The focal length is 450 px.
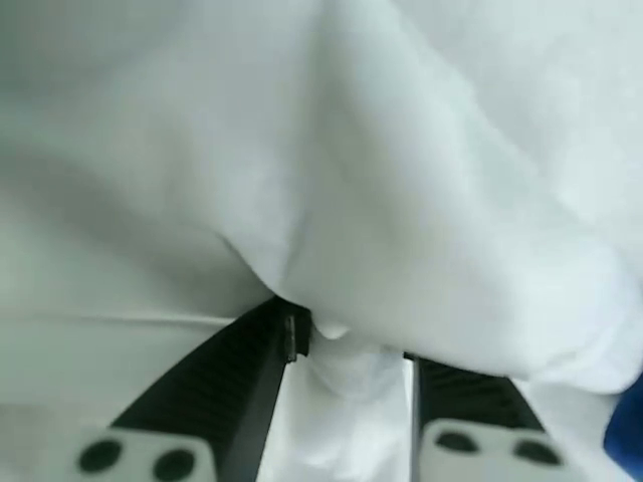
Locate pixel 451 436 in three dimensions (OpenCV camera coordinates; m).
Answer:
(0.020, 0.033, 0.077)

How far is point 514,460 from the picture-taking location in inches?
2.85

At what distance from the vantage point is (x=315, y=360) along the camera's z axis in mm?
129

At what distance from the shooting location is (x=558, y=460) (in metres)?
0.073

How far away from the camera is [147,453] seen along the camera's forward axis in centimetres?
7.2

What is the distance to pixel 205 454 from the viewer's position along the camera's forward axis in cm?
7.3

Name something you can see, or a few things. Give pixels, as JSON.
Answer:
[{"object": "white shirt", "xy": [432, 201]}]

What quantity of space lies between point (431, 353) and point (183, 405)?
0.189 ft

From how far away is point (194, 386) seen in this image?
0.093 metres

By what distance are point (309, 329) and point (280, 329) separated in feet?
0.040

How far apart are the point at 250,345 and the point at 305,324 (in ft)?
0.071

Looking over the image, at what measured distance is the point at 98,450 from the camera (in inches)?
2.84

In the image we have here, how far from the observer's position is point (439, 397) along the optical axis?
89 mm

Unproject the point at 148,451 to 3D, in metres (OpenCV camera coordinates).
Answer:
(-0.029, 0.033, 0.072)
